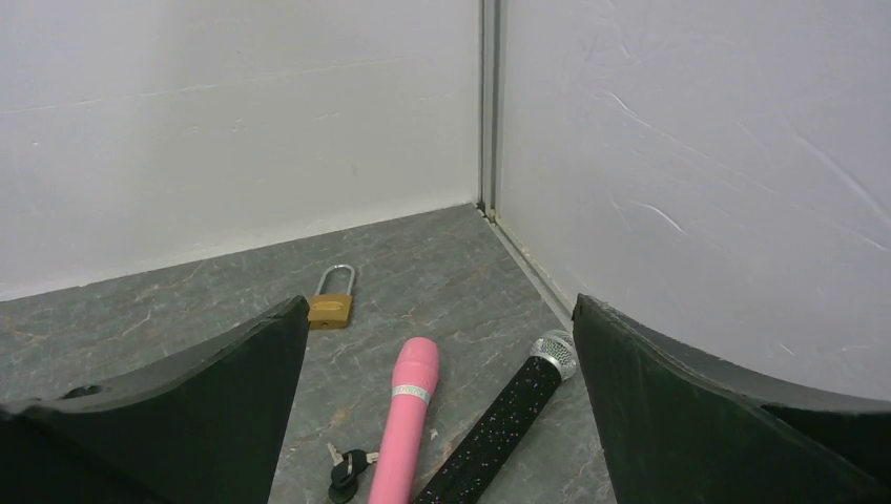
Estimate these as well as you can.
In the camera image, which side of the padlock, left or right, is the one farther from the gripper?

Left.

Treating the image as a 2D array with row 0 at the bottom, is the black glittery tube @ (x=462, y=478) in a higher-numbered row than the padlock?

No.

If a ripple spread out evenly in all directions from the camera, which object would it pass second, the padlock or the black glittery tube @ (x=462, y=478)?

The padlock.

